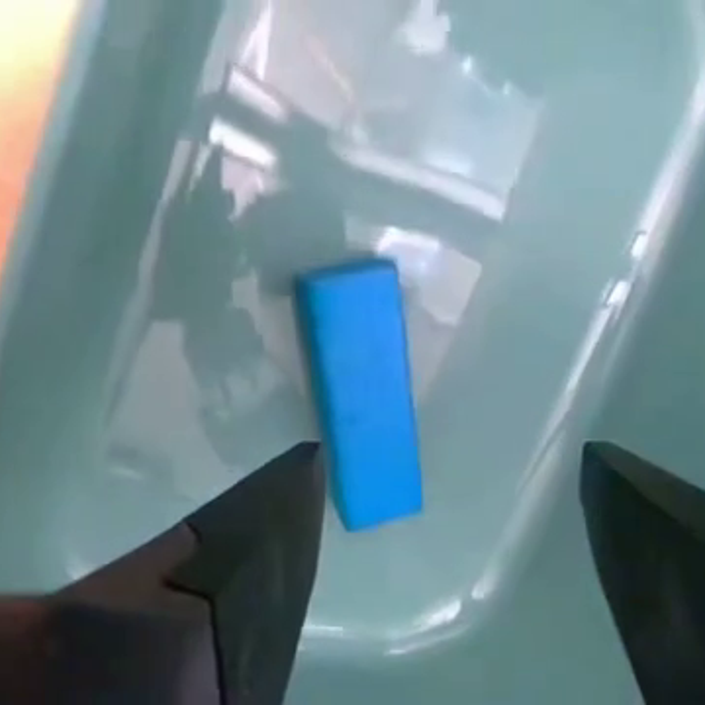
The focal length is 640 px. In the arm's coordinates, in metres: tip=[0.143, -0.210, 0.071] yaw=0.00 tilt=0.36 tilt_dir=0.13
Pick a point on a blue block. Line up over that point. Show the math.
Blue block: pixel (353, 322)
Going straight down, the gripper lands at: (353, 358)
Offset right in the picture ≈ 0.000 m
Offset up in the picture ≈ 0.010 m
Picture right, in the arm's axes = (cos(yaw), sin(yaw)) = (cos(0.00), sin(0.00)) = (1.000, 0.000)
Picture up, in the arm's axes = (-sin(yaw), cos(yaw)) = (0.000, 1.000)
Move = offset right × picture right + offset up × picture up = 0.000 × (1.000, 0.000) + 0.010 × (0.000, 1.000) = (0.000, 0.010) m
Goal = tip + move = (0.143, -0.210) + (0.000, 0.010) = (0.143, -0.200) m
Length of the move = √(0.000² + 0.010²) = 0.010 m
Lined up before moving (within 0.02 m)? 0.010 < 0.02, so yes
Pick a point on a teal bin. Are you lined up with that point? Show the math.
Teal bin: pixel (678, 188)
Going straight down, the gripper lands at: (353, 358)
Offset right in the picture ≈ 0.115 m
Offset up in the picture ≈ 0.040 m
Picture right, in the arm's axes = (cos(yaw), sin(yaw)) = (cos(0.00), sin(0.00)) = (1.000, 0.000)
Picture up, in the arm's axes = (-sin(yaw), cos(yaw)) = (0.000, 1.000)
Move = offset right × picture right + offset up × picture up = 0.115 × (1.000, 0.000) + 0.040 × (0.000, 1.000) = (0.115, 0.040) m
Goal = tip + move = (0.143, -0.210) + (0.115, 0.040) = (0.258, -0.170) m
Length of the move = √(0.115² + 0.040²) = 0.122 m
Lined up (within 0.02 m)? 0.122 ≥ 0.02, so no
